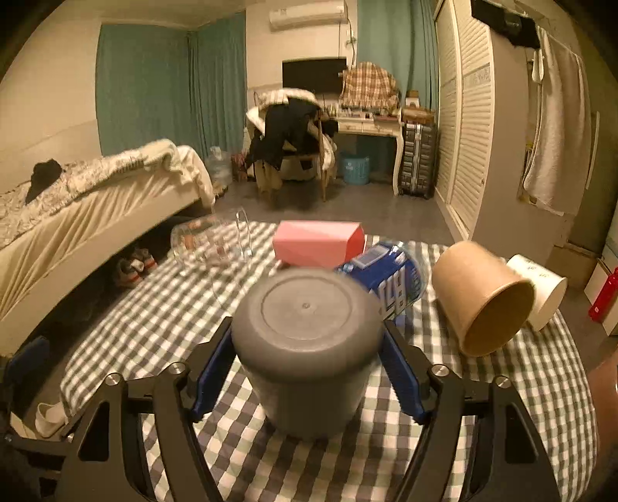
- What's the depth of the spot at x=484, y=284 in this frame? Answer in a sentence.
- I'd say 15cm.
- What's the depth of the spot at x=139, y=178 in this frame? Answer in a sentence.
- I'd say 94cm.
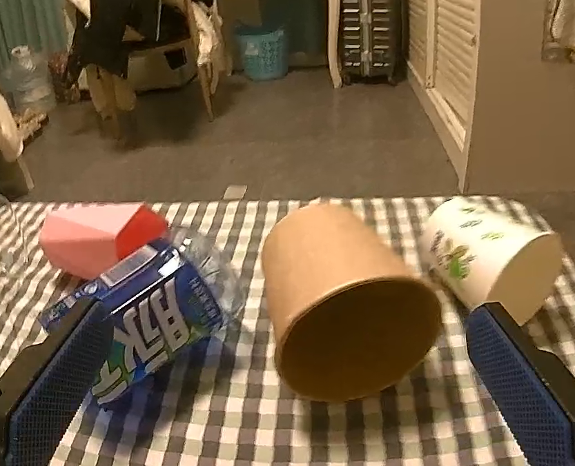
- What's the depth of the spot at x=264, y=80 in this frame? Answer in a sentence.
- I'd say 236cm.
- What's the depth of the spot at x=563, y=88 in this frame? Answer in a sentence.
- I'd say 99cm.
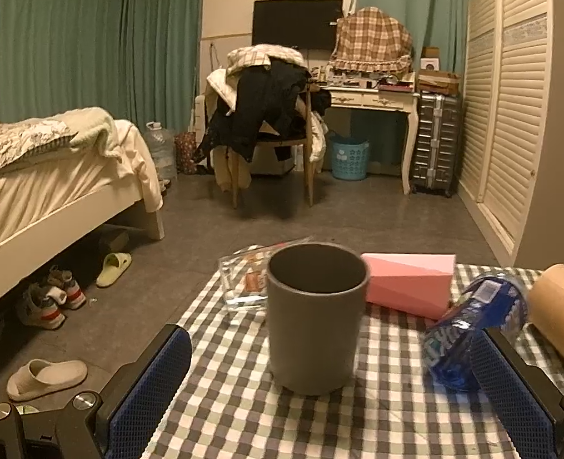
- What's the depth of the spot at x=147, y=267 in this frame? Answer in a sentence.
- I'd say 141cm.
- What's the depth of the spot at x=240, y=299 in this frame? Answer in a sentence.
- I'd say 31cm.
